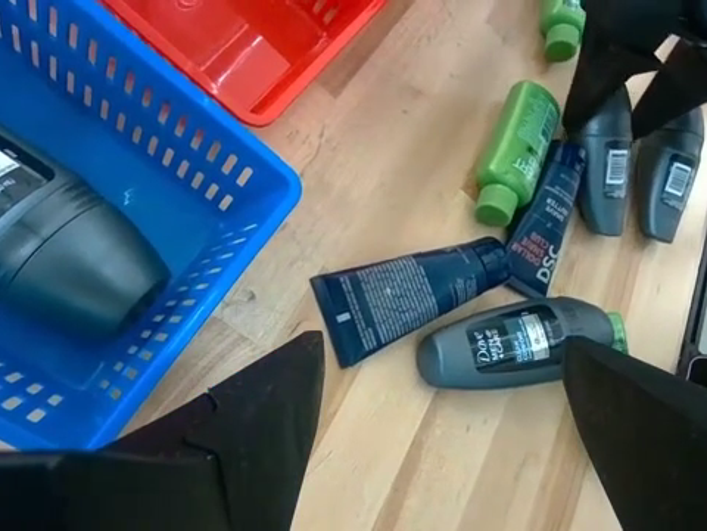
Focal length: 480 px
Should a person facing the camera turn right to look at the green bottle seen at x=513, y=155?
(A) no (B) yes
Answer: A
If the green bottle seen at x=513, y=155 slid sideways at a constant speed, which way, right or left, would get it out of the photo later?
(A) right (B) left
Answer: B
